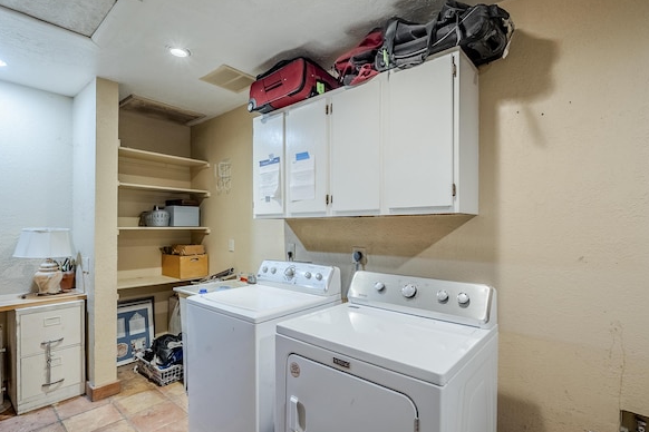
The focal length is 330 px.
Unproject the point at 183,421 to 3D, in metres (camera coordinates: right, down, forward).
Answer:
(-0.99, 1.44, 2.29)

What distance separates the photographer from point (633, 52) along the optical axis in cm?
131

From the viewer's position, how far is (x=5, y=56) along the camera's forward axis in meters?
2.29

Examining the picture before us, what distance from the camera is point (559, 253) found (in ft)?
4.73

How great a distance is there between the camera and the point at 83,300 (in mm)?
2671

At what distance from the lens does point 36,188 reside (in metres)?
2.84

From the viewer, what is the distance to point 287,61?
2.15 meters

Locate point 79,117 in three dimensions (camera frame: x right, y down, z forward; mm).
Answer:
(-2094, -842, 2880)

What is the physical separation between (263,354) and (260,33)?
5.89ft

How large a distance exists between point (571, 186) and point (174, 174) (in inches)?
141

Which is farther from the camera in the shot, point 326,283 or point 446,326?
point 326,283

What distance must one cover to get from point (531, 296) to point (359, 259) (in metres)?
0.96

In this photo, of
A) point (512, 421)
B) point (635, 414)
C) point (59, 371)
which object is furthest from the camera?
point (59, 371)

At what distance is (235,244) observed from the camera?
126 inches

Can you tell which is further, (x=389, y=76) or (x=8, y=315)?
(x=8, y=315)

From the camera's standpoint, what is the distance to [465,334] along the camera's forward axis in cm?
137

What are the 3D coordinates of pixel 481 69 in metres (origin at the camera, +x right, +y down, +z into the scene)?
(0.81, -0.76, 1.69)

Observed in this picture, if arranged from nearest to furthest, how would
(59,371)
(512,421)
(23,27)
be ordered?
(512,421), (23,27), (59,371)

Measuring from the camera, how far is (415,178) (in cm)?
157

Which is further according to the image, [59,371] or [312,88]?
[59,371]

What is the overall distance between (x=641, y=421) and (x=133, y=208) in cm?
398

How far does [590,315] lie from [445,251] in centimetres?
67

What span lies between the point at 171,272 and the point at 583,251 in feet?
11.3
